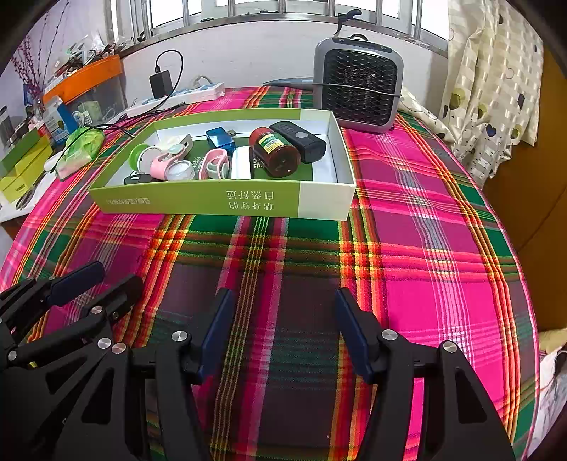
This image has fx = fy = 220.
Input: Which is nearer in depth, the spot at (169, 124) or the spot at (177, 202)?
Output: The spot at (177, 202).
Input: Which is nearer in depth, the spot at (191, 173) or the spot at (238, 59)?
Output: The spot at (191, 173).
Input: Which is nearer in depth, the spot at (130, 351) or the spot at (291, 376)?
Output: The spot at (130, 351).
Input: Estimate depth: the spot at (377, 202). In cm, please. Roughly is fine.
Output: 17cm.
